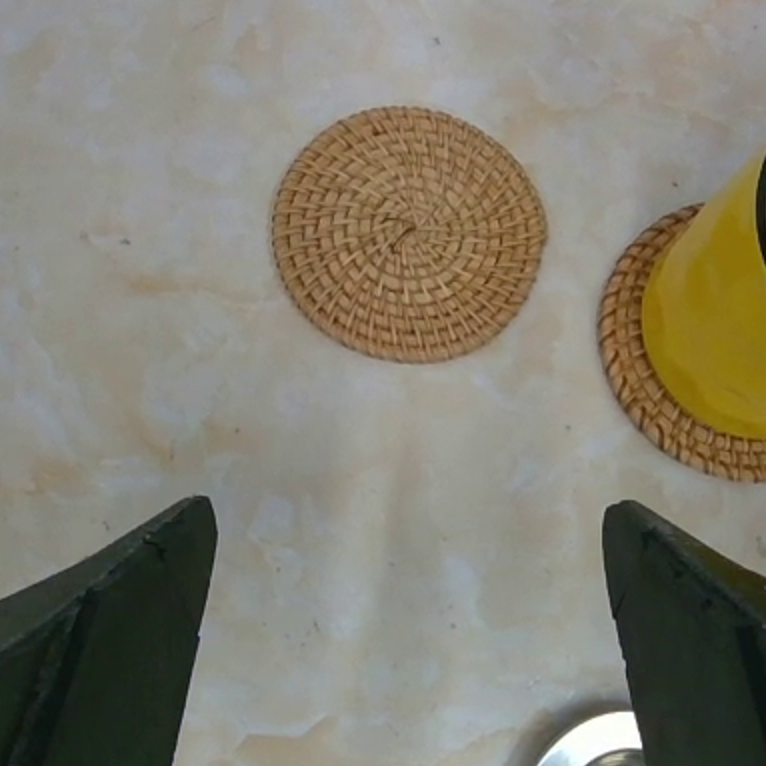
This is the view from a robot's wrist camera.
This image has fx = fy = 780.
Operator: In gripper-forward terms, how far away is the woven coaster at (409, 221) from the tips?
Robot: around 156 mm
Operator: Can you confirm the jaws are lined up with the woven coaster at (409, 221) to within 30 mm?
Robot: no
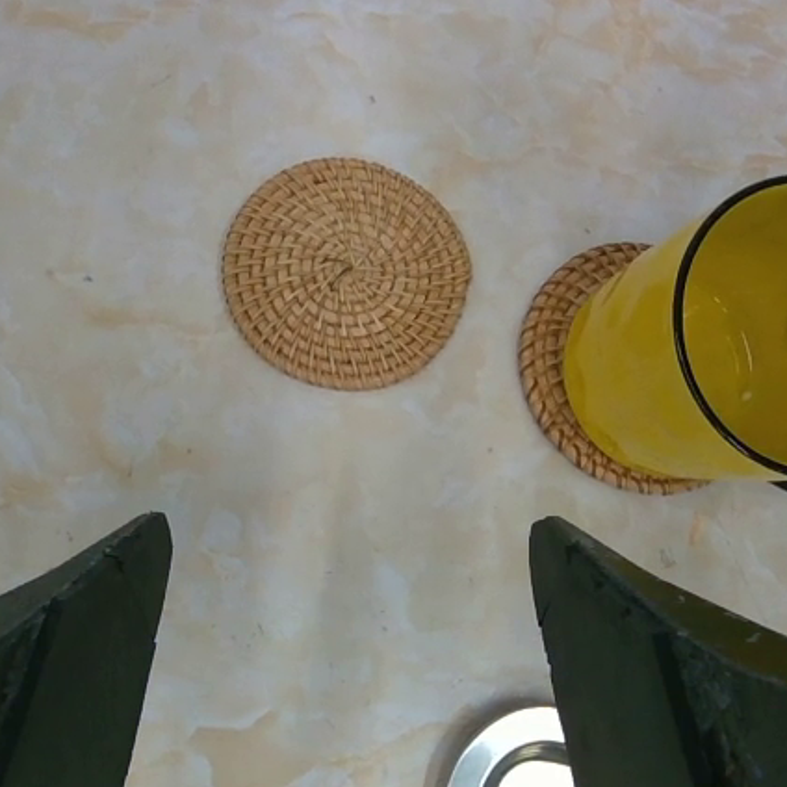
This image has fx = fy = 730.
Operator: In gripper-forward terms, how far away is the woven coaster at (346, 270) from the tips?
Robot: around 157 mm
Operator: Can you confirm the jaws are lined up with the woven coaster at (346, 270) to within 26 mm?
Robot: no
